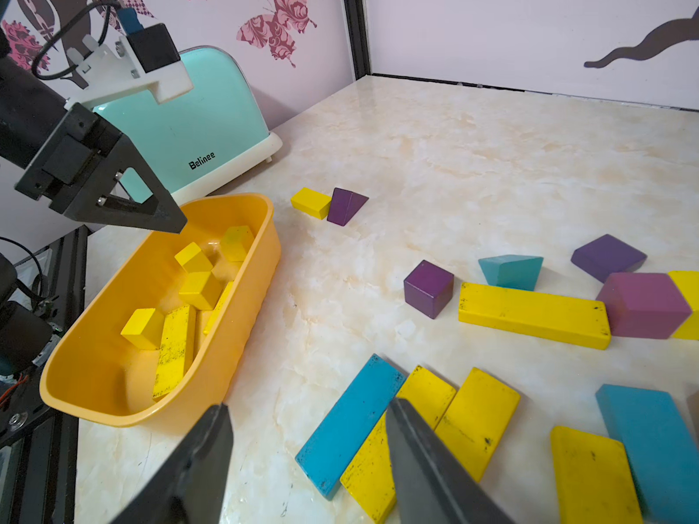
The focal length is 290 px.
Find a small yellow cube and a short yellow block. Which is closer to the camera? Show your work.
Small yellow cube: pixel (142, 330), depth ≈ 29.6 cm
Short yellow block: pixel (596, 494), depth ≈ 14.9 cm
Depths: 14.9 < 29.6
Closer: short yellow block
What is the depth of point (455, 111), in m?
0.47
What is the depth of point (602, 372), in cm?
19.4
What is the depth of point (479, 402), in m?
0.19
